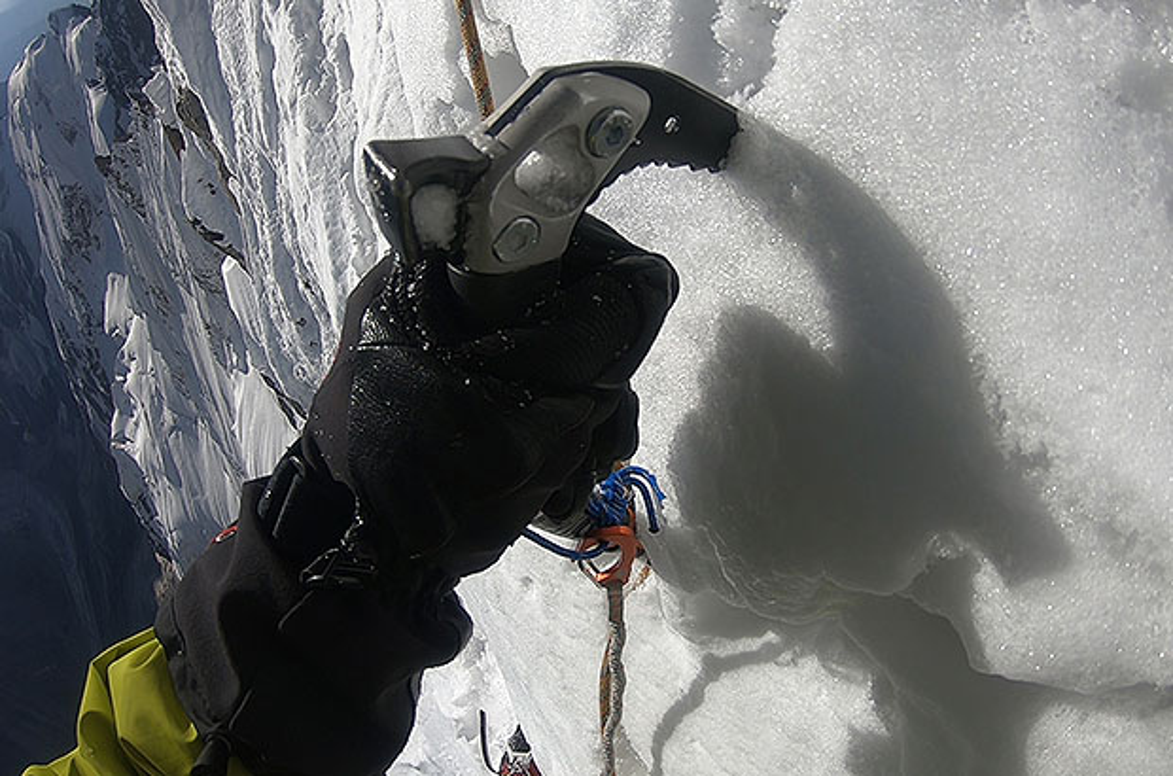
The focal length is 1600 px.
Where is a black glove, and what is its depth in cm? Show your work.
Pixel: (487, 400)
Opposite edges: (350, 487), (676, 279)
Size in the image = √((676 − 350)² + (487 − 279)²) = 387 px
Physical size ≈ 15.8 cm
Distance = focal length × physical size ÷ size in the image = 1600 × 15.8 ÷ 387 = 65.3 cm
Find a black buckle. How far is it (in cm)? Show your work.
Pixel: (343, 564)
Opposite edges: (309, 587), (367, 546)
Size in the image = √((367 − 309)² + (587 − 546)²) = 71 px
Physical size ≈ 3.1 cm
Distance = focal length × physical size ÷ size in the image = 1600 × 3.1 ÷ 71 = 69.9 cm
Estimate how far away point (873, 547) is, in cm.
72.8
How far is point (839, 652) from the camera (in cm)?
81.6
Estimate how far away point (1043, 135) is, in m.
0.663
